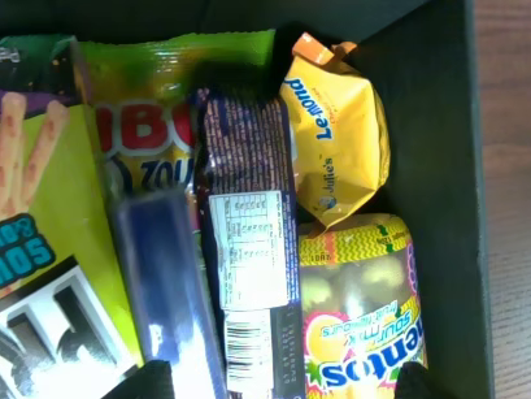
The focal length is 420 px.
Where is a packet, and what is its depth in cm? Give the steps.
Location: (334, 104)
Edge pixels: (323, 47), (350, 213)
Size in pixels = sqrt((350 - 323)**2 + (213 - 47)**2) = 168 px
Physical size ~ 5.8 cm
Depth = focal length * physical size / size in pixels = 420 * 5.8 / 168 = 14.5 cm
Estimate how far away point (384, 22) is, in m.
0.158
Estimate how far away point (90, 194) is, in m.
0.114
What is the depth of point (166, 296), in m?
0.127
